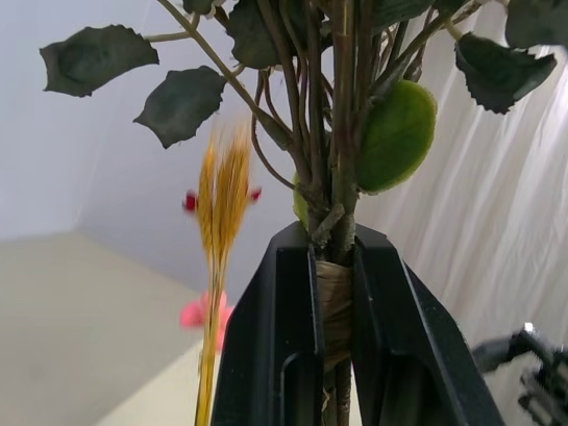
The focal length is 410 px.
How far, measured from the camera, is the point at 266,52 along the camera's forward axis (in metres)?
0.095

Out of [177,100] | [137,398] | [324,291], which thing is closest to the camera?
[324,291]

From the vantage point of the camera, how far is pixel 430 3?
0.271 feet

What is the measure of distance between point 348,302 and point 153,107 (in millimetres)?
70

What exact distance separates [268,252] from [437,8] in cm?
6.2

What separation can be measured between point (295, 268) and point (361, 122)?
36 mm

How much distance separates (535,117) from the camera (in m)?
1.029

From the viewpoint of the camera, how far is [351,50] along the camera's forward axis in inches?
3.35

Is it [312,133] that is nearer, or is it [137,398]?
[312,133]

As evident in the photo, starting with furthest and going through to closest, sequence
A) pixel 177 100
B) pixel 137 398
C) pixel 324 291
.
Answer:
pixel 137 398 → pixel 177 100 → pixel 324 291

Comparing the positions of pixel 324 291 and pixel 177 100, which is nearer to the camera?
pixel 324 291

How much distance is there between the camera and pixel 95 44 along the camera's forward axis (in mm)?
100

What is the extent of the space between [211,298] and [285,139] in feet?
0.729

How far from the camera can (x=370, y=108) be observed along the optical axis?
0.089m

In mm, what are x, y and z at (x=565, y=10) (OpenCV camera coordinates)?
(53, -38, 76)

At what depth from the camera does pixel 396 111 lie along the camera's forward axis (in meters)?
0.089

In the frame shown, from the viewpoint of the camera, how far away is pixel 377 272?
7.7 cm

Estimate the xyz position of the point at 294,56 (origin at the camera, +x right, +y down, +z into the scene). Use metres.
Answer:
(0.002, -0.036, 0.094)

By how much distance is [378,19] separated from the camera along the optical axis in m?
0.081

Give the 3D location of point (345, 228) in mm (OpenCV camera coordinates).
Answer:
(13, 3, 90)

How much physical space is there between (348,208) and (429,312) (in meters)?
0.029
